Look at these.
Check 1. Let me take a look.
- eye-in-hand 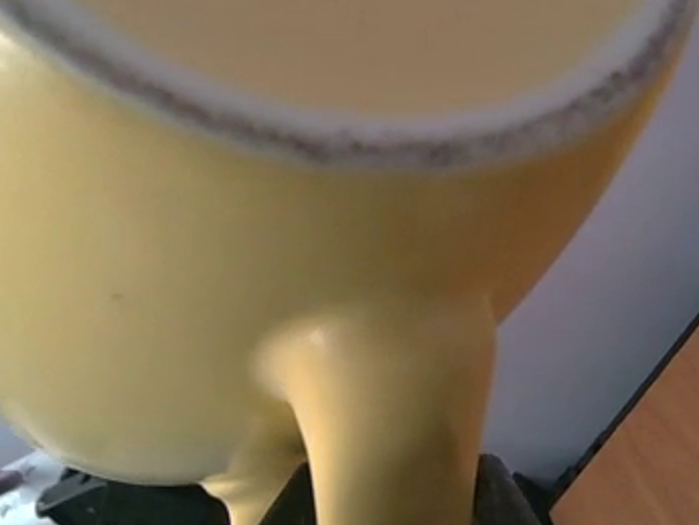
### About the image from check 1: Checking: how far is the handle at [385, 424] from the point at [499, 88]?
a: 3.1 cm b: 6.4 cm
a

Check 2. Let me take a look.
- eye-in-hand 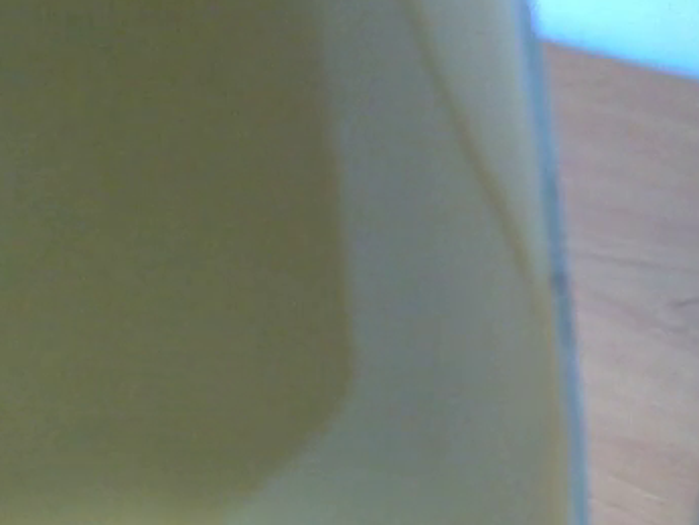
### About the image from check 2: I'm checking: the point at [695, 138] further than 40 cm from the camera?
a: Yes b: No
a

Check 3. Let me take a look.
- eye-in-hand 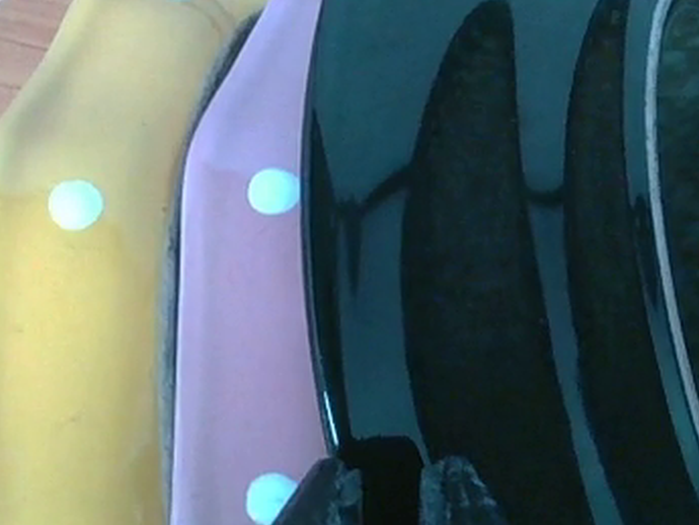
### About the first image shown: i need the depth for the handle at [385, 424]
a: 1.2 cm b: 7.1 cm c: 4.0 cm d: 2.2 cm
b

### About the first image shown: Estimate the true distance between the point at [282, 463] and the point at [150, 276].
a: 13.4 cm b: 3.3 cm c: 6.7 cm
b

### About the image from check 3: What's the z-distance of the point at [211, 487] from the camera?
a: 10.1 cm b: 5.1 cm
a

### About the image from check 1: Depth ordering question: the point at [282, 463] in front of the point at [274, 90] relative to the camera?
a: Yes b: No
b

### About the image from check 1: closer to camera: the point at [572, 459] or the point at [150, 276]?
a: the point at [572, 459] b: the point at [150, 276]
b

